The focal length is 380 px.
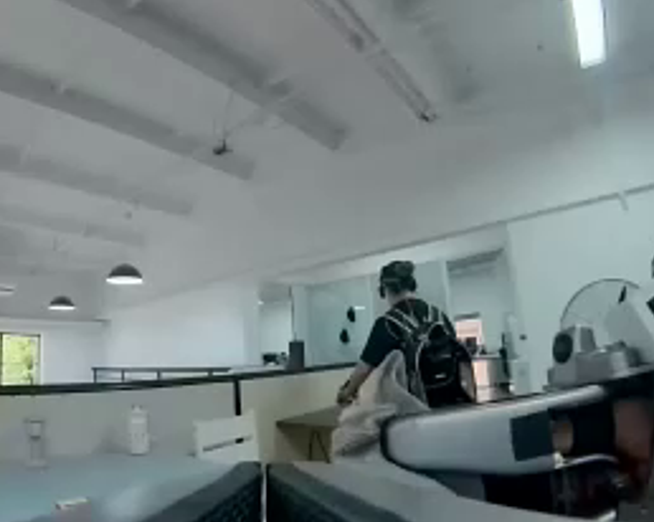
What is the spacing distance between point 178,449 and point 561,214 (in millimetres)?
3581

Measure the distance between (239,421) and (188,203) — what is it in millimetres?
4980

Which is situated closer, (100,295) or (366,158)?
(366,158)

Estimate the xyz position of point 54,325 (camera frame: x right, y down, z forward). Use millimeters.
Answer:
(-4343, 1037, 5113)

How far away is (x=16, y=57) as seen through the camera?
8.203 feet

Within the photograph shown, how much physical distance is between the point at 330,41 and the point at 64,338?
5.703 meters

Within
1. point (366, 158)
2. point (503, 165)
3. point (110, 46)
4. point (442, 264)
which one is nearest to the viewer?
point (110, 46)

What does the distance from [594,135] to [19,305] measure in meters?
7.702

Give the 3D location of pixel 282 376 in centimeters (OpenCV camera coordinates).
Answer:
(-24.7, 67.4, 215.7)

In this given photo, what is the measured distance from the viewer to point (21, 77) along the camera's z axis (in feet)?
8.923

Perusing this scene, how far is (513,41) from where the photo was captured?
3.024 meters

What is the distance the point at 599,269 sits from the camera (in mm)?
3114

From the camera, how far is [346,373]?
2.708m

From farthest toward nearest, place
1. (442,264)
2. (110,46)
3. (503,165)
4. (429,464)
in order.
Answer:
(442,264) → (503,165) → (110,46) → (429,464)

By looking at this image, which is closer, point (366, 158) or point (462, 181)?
point (462, 181)

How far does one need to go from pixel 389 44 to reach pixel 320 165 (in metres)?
2.157

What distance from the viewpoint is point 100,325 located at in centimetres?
563.5

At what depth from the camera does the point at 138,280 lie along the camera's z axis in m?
4.970

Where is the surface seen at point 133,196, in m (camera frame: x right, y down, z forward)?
(-2.810, -0.983, 5.094)

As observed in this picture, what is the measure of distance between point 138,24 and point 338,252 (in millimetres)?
3132

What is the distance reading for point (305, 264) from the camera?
480.1cm

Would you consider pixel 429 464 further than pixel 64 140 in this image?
No

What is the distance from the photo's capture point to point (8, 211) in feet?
14.686
